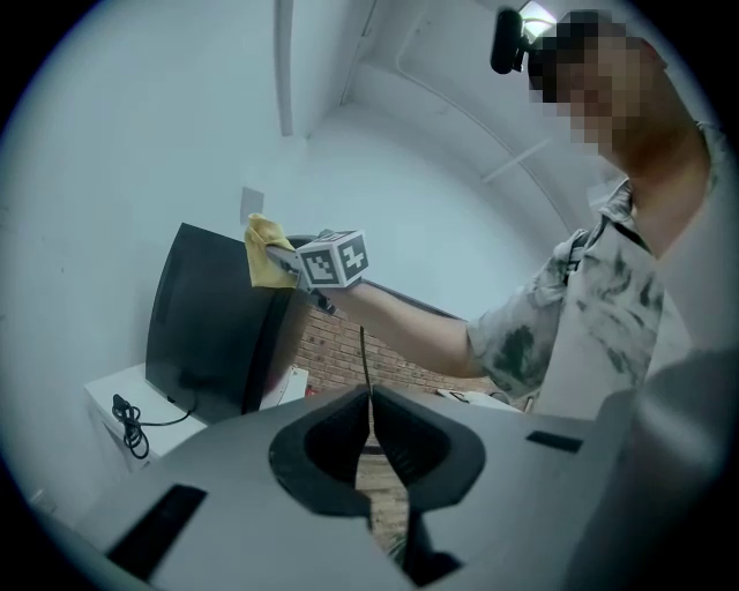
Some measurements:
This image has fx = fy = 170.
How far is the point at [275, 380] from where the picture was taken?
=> roughly 420 millimeters
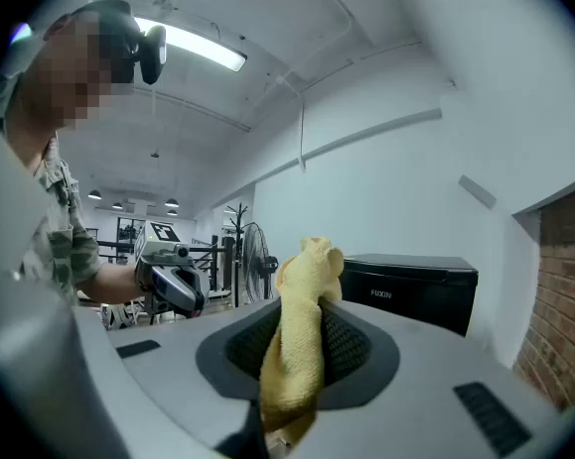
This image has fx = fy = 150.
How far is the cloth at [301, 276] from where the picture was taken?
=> roughly 99 millimeters
